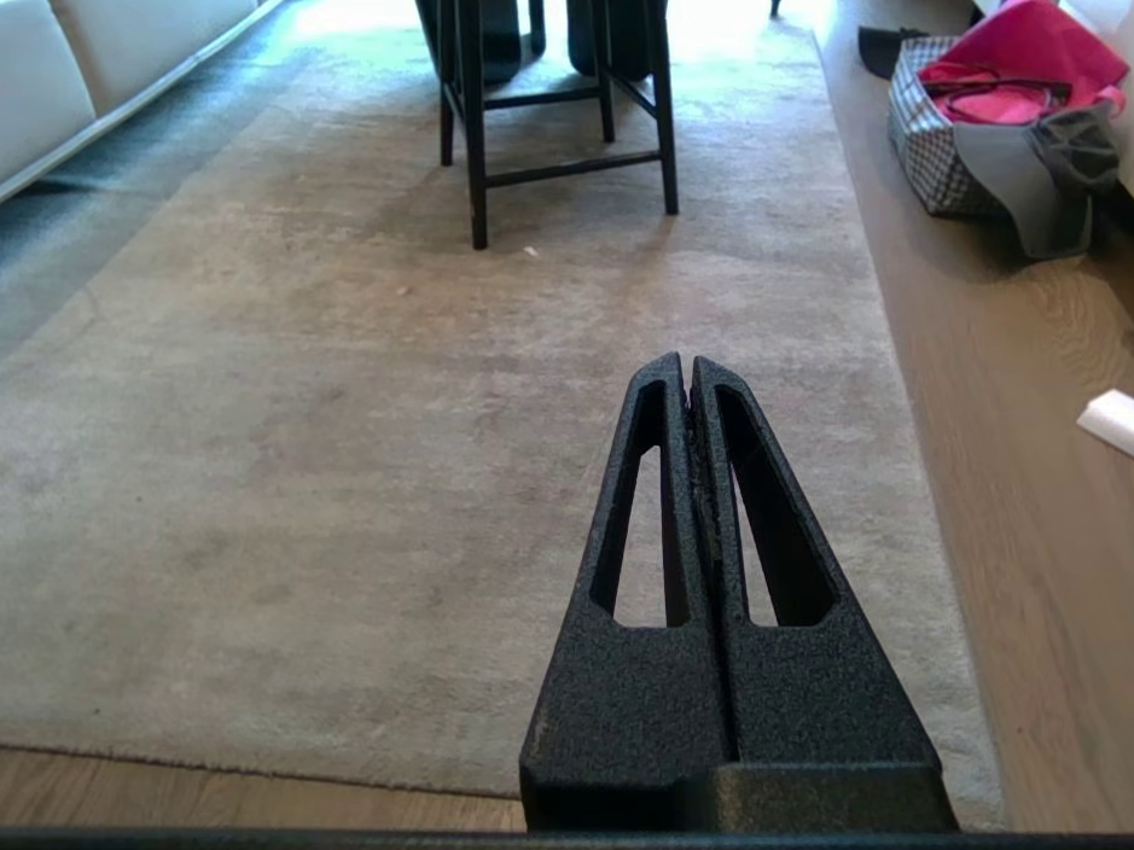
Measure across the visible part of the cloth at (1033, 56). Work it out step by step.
True span ≈ 36.4 cm
Opposite edges: (924, 68), (1110, 48)
Span in pixels = sqrt((1110 - 924)^2 + (68 - 48)^2) = 187 px
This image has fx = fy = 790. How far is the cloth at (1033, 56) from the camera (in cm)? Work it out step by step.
Depth = focal length * true span / span in pixels = 790 * 36.4 / 187 = 153.8 cm
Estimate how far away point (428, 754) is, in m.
0.797
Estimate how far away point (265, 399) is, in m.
1.170
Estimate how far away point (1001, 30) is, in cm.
166.8
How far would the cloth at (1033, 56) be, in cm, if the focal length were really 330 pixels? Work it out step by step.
Depth = focal length * true span / span in pixels = 330 * 36.4 / 187 = 64.2 cm
